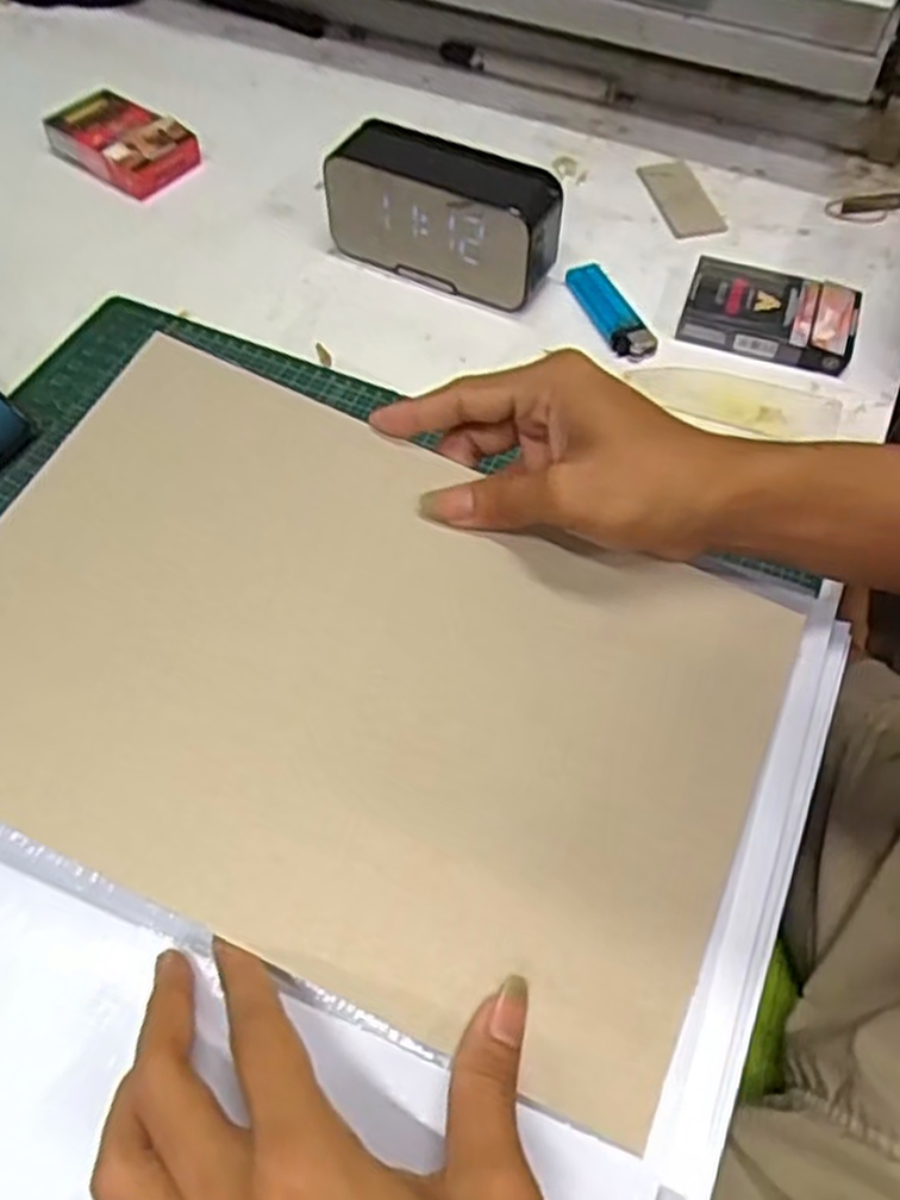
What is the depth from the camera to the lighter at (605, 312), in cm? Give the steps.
Edges: (574, 267), (644, 358)
Real span across the view ≈ 7.0 cm
Span in the image = √((644 − 574)² + (358 − 267)²) = 115 px
Focal length ≈ 920 px
Depth = focal length × real span ÷ span in the image = 920 × 7.0 ÷ 115 = 56.0 cm
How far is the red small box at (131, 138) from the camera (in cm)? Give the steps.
Edges: (62, 109), (185, 175)
Real span across the view ≈ 9.7 cm
Span in the image = √((185 − 62)² + (175 − 109)²) = 140 px
Depth = focal length × real span ÷ span in the image = 920 × 9.7 ÷ 140 = 63.7 cm
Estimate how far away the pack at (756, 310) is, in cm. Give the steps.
Edges: (686, 297), (856, 335)
Real span across the view ≈ 10.4 cm
Span in the image = √((856 − 686)² + (335 − 297)²) = 174 px
Depth = focal length × real span ÷ span in the image = 920 × 10.4 ÷ 174 = 55.0 cm
